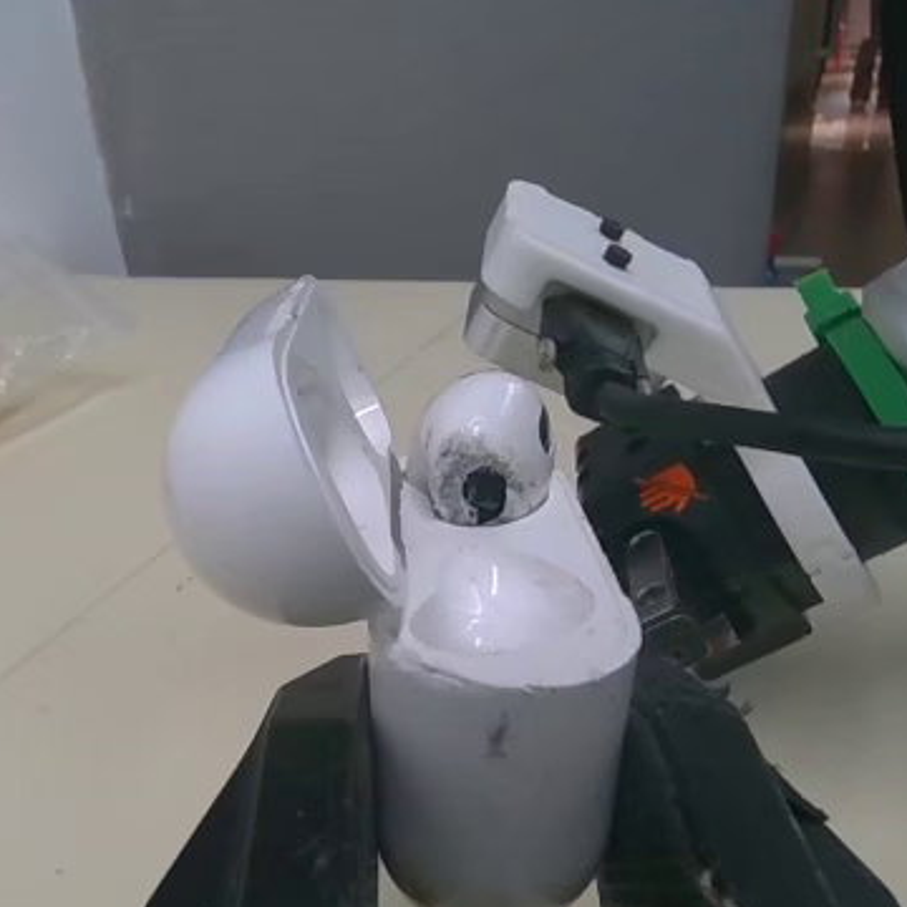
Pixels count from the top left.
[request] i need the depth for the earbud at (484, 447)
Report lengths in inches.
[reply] 3.1 in.
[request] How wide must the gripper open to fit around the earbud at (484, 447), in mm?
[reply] 11 mm.
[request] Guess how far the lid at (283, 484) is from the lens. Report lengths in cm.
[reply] 7.1 cm.
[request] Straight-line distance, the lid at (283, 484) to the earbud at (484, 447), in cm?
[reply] 1.8 cm.
